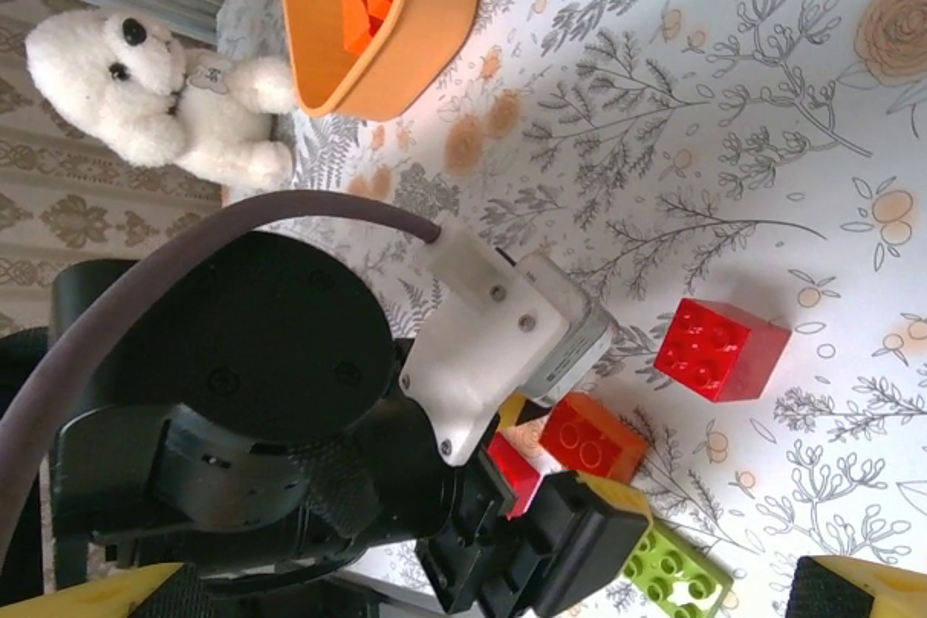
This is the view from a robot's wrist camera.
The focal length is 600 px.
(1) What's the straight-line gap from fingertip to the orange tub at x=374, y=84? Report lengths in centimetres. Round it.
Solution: 39 cm.
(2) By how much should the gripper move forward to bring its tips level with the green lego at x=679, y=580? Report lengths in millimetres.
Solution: 133 mm.
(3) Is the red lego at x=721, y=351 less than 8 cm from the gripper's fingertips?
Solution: No.
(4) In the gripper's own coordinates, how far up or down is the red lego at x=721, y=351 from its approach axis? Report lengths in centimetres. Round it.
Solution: Down by 2 cm.
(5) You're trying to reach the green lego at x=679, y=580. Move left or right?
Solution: Right.
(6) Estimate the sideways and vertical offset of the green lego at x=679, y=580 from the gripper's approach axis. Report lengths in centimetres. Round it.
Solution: Right by 9 cm and down by 13 cm.
